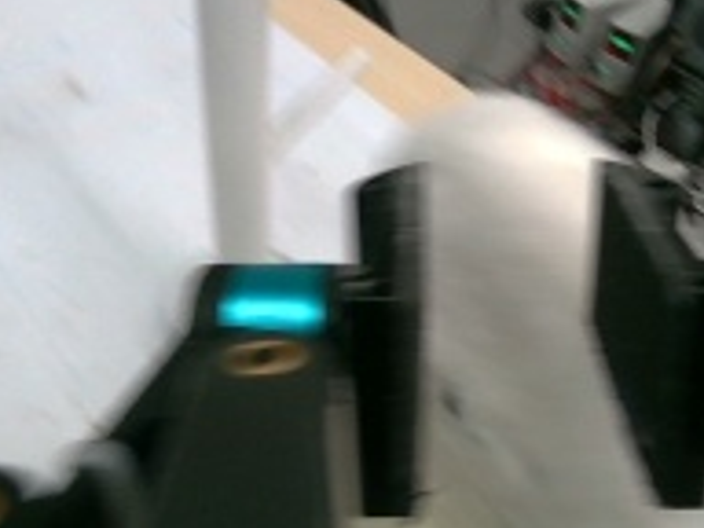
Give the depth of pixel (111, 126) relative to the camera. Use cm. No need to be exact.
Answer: 41
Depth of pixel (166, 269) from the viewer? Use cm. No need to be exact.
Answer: 34
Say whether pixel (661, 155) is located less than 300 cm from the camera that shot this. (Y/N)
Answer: Y.
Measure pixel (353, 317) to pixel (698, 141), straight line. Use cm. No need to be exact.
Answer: 154
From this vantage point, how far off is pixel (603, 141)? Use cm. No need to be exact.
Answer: 148
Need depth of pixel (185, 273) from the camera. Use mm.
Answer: 340
